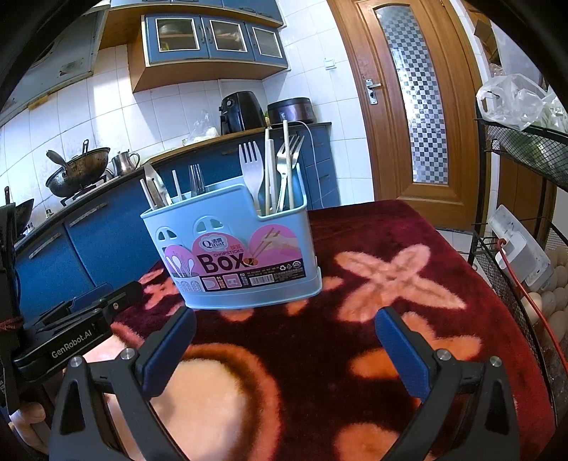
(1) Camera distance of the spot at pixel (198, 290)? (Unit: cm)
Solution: Approximately 25.3 cm
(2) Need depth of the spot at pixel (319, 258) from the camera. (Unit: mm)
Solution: Approximately 310 mm
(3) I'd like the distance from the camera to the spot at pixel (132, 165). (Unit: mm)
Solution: Approximately 846 mm
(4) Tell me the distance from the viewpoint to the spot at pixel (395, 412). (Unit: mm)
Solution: Approximately 99 mm
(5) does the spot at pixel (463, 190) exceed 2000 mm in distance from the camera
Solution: No
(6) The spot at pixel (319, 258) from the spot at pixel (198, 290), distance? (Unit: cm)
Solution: Approximately 17.2 cm
